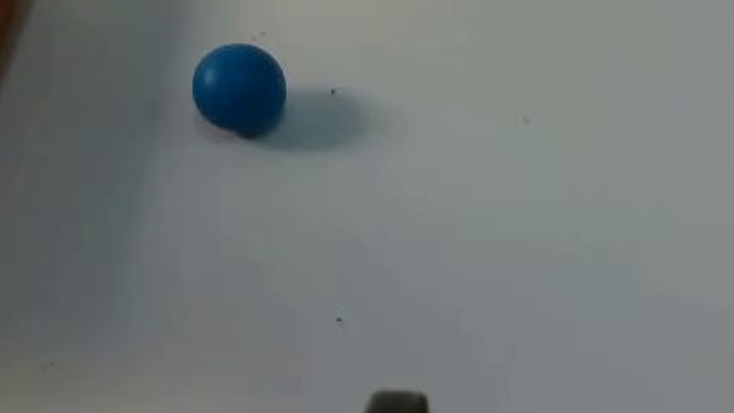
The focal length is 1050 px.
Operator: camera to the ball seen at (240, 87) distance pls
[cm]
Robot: It's roughly 48.9 centimetres from the lens.
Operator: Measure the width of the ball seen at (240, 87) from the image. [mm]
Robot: Around 44 millimetres, I'd say.
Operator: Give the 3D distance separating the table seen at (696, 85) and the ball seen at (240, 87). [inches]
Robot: Close to 8.9 inches.
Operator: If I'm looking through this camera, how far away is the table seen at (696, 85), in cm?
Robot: The depth is 53.4 centimetres.
